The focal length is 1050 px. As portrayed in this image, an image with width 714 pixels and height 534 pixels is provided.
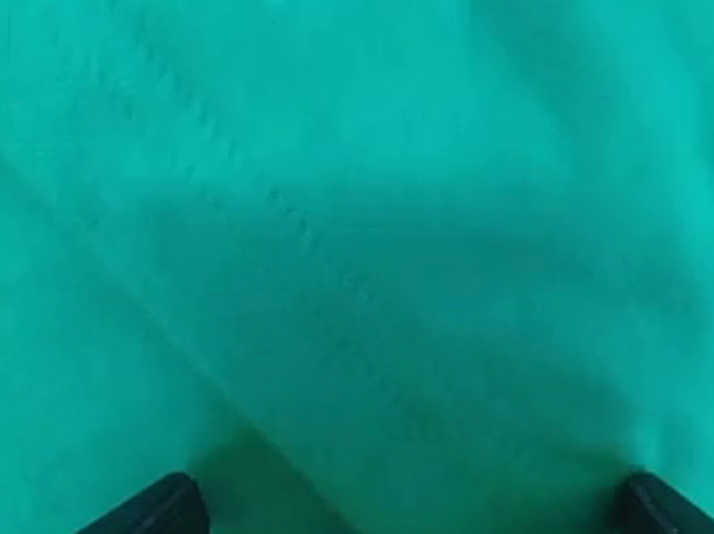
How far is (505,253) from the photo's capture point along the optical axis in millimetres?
139

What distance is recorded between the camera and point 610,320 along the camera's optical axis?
14.0 centimetres

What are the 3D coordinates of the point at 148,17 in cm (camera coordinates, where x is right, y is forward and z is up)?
(-2.5, 13.5, 3.0)

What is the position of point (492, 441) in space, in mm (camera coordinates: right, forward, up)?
(19, 145, -24)

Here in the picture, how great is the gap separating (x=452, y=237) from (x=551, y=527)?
4.5cm

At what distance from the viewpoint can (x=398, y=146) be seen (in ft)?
0.447

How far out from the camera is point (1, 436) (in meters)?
0.151

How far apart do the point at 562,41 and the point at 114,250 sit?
0.064m

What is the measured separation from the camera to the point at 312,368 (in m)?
0.144

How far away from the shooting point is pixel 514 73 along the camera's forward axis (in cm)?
13.3

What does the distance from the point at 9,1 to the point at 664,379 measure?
0.318ft

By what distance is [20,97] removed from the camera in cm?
13.8

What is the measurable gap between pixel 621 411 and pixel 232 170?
6.2 cm

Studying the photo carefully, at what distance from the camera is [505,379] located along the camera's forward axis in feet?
0.468

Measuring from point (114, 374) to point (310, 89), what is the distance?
4.8 cm

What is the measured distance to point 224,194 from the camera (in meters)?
0.139

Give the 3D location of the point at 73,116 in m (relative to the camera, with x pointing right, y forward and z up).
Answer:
(-0.035, 0.138, 0.019)

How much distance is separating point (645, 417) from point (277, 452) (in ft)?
0.170
